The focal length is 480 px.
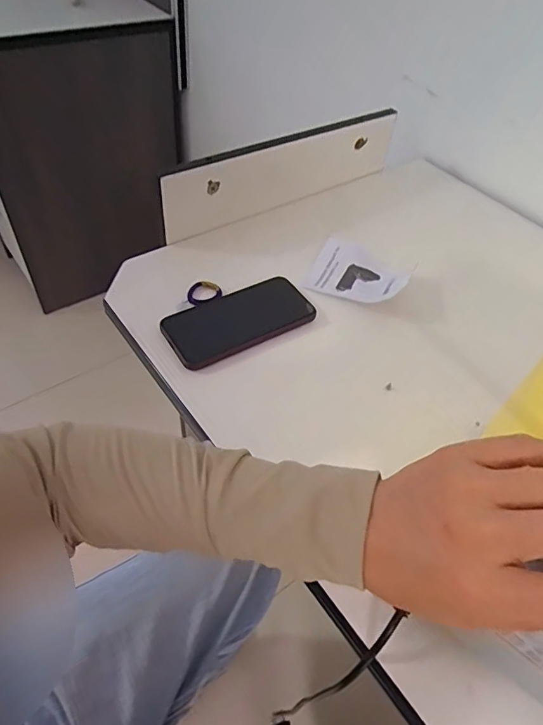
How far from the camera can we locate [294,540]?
26.7 cm

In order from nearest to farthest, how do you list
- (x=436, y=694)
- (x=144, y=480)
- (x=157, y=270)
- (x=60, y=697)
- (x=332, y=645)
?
(x=144, y=480) → (x=436, y=694) → (x=60, y=697) → (x=157, y=270) → (x=332, y=645)

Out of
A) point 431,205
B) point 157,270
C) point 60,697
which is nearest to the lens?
point 60,697

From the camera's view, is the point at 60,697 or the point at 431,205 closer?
the point at 60,697

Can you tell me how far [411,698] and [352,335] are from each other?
331 millimetres

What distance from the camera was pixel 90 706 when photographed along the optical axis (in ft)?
1.592

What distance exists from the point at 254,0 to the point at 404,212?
967 millimetres

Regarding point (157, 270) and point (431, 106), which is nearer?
point (157, 270)

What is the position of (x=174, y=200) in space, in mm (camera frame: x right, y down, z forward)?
(-118, -197, 584)

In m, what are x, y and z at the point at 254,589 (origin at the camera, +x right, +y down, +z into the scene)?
(-0.022, 0.294, 0.621)

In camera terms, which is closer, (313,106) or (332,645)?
(332,645)

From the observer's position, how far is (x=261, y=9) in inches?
52.31

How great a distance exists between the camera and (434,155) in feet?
2.772

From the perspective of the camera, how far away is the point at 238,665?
100.6 centimetres

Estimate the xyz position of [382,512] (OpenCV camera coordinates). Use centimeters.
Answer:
(5.9, 7.9, 25.5)

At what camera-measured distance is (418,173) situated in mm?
803

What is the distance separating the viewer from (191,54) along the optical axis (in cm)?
126.5

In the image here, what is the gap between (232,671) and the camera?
3.274 feet

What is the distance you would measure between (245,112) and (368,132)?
3.511 feet

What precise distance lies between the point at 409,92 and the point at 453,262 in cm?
39.1

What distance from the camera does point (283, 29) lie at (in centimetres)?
141.7

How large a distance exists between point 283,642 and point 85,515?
89.4 centimetres

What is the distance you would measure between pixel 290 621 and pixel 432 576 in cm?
94.9
